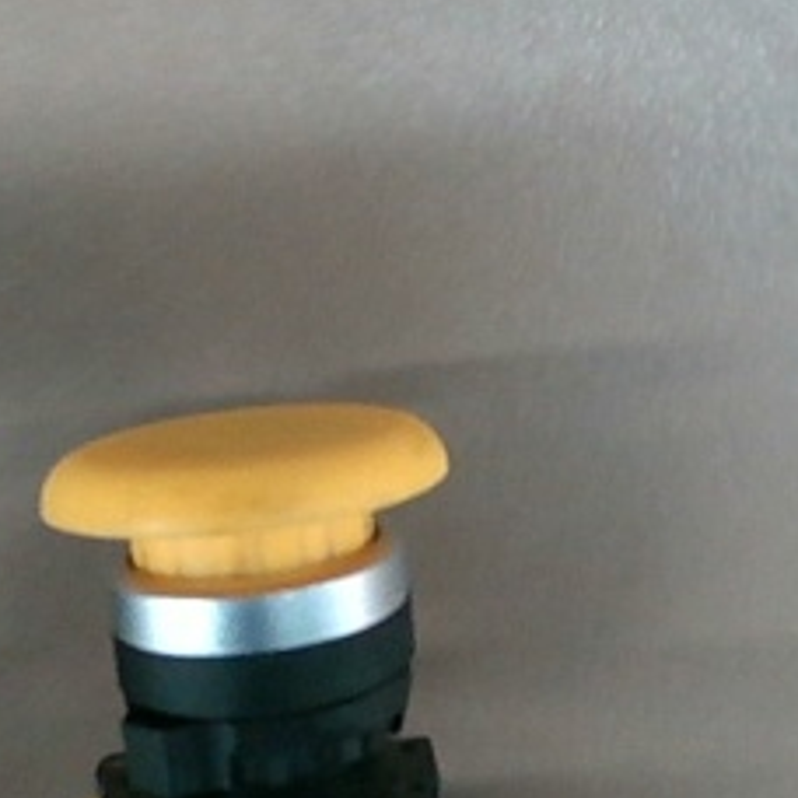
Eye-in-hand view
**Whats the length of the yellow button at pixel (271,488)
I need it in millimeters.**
About 36 mm

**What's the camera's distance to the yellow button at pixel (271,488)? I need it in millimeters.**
About 122 mm

